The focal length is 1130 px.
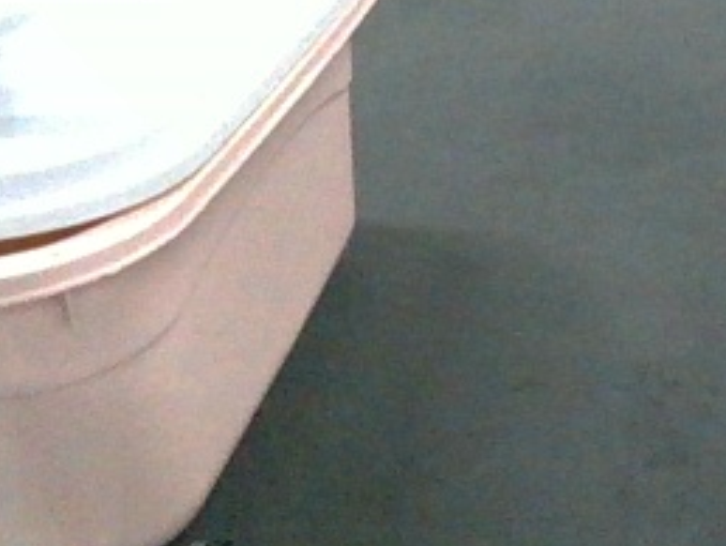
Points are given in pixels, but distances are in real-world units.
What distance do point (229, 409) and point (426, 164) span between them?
0.327 m

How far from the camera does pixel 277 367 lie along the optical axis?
49.5 centimetres

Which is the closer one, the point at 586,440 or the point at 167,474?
the point at 167,474

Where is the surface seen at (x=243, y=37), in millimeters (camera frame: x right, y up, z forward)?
(-41, 82, 418)

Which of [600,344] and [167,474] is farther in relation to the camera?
[600,344]

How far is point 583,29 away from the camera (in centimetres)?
95.5

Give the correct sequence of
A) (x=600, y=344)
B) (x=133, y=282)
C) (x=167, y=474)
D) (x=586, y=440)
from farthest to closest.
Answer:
(x=600, y=344)
(x=586, y=440)
(x=167, y=474)
(x=133, y=282)

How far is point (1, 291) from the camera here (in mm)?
317

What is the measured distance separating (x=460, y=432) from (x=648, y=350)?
10.4cm

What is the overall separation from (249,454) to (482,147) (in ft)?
1.109

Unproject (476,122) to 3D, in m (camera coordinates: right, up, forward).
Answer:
(0.078, 0.103, 0.782)

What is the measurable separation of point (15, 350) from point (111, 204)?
0.050 meters

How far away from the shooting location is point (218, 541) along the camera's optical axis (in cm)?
42.9

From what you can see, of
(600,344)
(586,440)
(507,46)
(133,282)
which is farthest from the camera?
(507,46)

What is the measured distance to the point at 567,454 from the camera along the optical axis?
44.9 cm

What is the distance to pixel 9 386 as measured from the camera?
34.9 cm

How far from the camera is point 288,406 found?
0.499 metres

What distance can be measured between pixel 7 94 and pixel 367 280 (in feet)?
0.817

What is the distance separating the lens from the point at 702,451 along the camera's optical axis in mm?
441

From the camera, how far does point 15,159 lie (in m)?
0.335

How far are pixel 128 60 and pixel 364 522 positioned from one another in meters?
0.183

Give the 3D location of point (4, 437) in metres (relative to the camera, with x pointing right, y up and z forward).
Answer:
(-0.106, -0.050, 0.364)

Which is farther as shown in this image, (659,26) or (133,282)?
(659,26)
